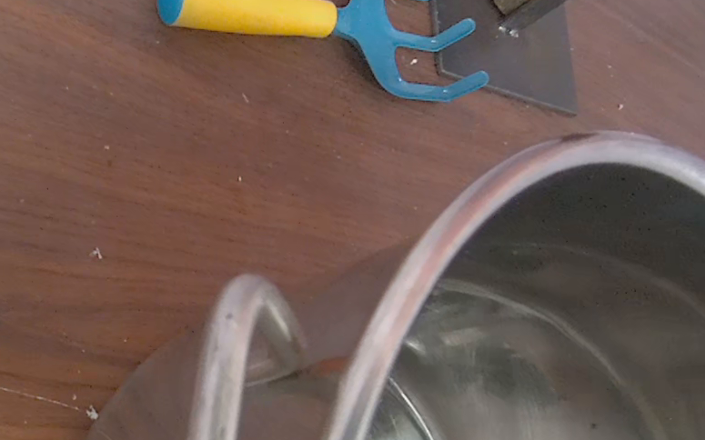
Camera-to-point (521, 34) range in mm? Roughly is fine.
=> 536mm
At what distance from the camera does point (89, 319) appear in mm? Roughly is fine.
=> 252mm
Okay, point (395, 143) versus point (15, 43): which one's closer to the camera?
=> point (15, 43)
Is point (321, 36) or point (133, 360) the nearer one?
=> point (133, 360)
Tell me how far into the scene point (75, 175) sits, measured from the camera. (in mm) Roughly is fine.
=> 268mm
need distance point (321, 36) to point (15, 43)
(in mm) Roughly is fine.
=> 180mm
